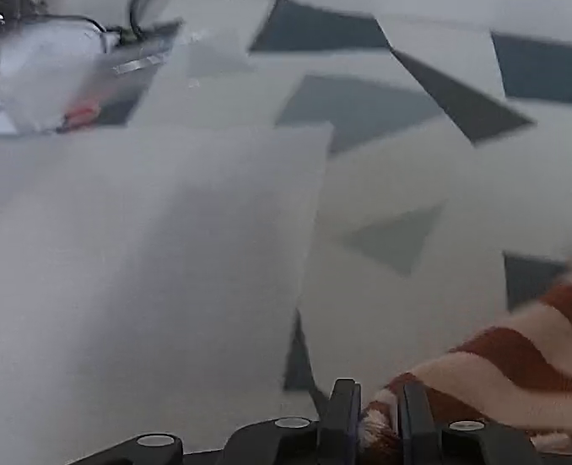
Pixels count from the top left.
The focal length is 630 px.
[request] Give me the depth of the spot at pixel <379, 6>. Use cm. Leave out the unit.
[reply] 47.5
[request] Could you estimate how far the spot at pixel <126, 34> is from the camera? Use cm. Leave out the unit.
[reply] 50.1
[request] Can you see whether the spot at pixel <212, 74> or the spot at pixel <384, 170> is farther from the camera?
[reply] spot at pixel <212, 74>
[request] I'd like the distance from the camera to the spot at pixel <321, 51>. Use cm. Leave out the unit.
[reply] 44.7
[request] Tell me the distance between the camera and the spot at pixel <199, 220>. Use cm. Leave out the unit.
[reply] 31.6
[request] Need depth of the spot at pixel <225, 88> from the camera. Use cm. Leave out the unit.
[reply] 41.7
